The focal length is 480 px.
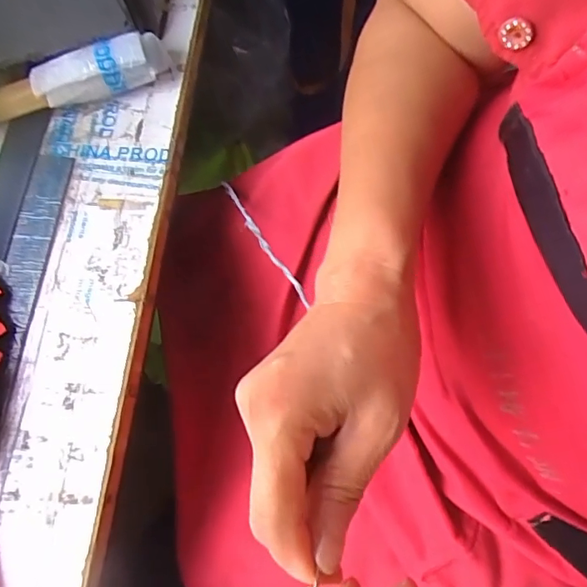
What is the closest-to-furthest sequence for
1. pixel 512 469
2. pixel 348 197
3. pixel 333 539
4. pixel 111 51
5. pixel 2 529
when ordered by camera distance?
pixel 333 539
pixel 348 197
pixel 512 469
pixel 2 529
pixel 111 51

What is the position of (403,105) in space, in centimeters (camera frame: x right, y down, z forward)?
(6.3, -10.8, 27.9)

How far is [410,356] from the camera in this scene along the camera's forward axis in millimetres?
202

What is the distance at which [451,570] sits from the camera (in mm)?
336

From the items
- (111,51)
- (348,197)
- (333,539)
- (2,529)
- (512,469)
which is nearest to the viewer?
(333,539)

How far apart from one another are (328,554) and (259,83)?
79.3cm

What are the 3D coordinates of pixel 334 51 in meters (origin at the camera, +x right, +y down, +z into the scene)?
(0.079, -0.464, 0.928)

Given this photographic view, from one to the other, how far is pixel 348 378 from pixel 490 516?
0.21 metres

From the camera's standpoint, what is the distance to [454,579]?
337 mm

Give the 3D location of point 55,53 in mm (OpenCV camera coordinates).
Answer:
(-216, -218, 440)

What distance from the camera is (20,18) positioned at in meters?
0.42

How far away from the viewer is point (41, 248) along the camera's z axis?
0.42 metres

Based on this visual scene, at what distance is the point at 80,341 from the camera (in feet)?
1.28

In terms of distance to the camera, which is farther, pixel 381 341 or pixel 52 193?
pixel 52 193

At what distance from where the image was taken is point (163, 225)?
1.397 ft

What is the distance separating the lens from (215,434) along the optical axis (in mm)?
483

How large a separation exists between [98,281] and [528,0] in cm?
35.0

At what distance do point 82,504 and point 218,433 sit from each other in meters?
0.15

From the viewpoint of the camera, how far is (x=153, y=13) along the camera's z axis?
0.48m

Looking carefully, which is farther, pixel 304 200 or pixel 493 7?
pixel 304 200

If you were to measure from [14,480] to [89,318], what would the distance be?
0.430 ft

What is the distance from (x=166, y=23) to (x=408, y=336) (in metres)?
0.43
